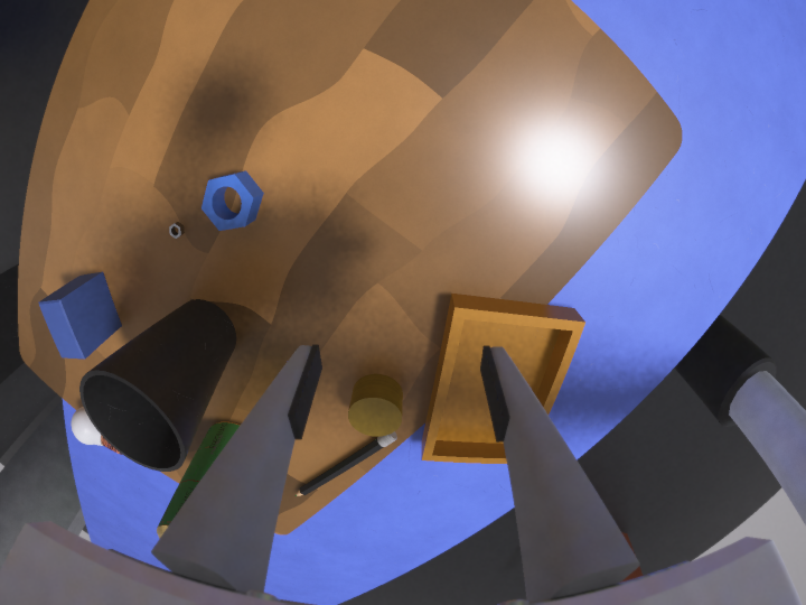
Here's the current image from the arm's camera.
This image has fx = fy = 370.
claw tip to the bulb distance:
0.384 m
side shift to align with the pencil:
0.049 m left
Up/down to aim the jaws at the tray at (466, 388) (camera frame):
down
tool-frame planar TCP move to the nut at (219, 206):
0.115 m left / 0.027 m up
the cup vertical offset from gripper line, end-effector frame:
0.040 m down
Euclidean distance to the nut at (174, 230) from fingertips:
0.197 m
